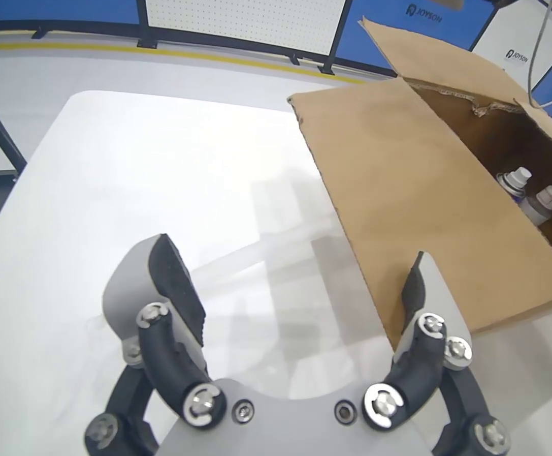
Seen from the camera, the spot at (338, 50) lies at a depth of 85in.
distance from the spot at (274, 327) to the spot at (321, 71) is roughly 103in
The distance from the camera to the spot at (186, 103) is 17in.
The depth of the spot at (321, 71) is 90in.
